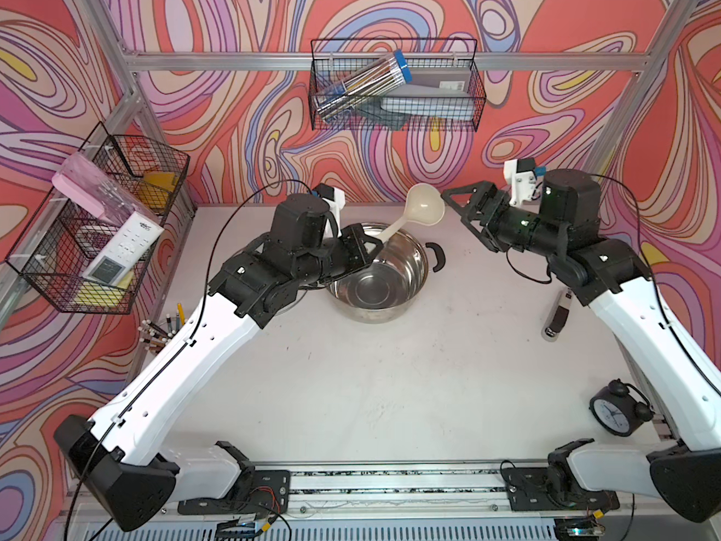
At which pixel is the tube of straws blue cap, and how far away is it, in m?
(392, 72), 0.789 m
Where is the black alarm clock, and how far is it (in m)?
(603, 404), 0.813 m
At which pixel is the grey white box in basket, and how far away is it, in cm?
(443, 92), 90.0 cm
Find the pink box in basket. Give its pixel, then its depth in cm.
(78, 174), 75.2 cm
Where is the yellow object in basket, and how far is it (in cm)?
(155, 187), 79.2 cm
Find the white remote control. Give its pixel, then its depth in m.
(132, 240), 0.693 m
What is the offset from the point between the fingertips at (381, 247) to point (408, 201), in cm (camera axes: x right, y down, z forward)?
6.1, -9.2, 14.2
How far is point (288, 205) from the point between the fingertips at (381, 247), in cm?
23.2
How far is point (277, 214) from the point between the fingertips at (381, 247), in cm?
23.9
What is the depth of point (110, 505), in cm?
37.5
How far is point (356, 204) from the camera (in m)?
1.267
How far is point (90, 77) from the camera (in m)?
0.823
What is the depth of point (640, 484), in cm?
51.3
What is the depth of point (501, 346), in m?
0.930
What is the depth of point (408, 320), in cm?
97.6
